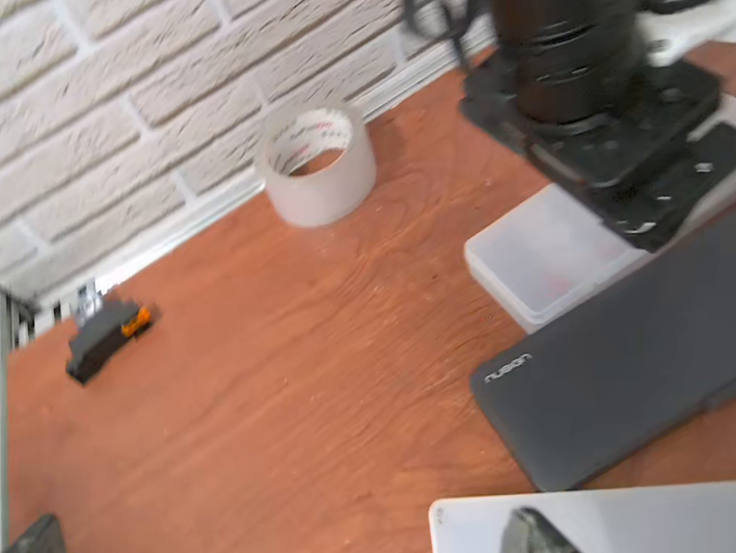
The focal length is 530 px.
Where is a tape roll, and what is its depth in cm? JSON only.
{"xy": [312, 199], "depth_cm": 43.5}
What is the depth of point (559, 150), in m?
0.247
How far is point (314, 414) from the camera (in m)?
0.352
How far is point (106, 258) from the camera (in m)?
0.573
